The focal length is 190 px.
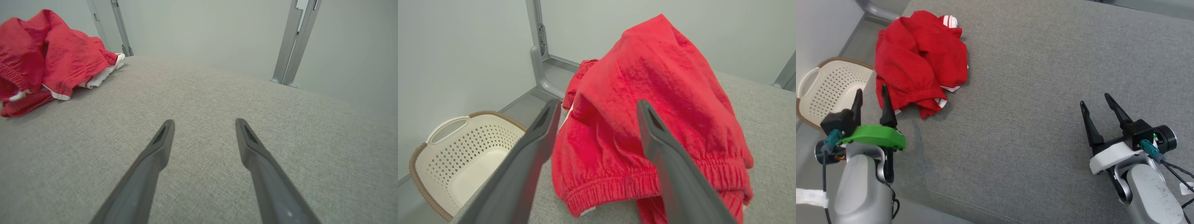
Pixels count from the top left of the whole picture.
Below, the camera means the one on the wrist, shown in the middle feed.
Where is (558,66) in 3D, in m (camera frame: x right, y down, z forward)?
(-0.213, -0.251, 1.017)

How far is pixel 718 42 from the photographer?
1.932 feet

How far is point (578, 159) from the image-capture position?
159 millimetres

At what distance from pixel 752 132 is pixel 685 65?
179 mm

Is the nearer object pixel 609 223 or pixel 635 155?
pixel 635 155

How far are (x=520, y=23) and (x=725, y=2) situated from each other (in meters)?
0.613

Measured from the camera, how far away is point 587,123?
17.5 cm

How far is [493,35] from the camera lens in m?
0.502

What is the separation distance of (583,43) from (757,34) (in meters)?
0.615

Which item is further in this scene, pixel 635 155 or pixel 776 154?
pixel 776 154

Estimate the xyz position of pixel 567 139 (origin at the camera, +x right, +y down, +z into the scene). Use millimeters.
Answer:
(-26, 23, 169)

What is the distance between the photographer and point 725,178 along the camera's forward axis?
0.357ft

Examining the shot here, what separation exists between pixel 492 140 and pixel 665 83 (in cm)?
61.1

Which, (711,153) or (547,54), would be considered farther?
(547,54)

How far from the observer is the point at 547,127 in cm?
8.3

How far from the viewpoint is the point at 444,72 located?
1.425ft

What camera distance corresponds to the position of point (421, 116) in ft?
1.415
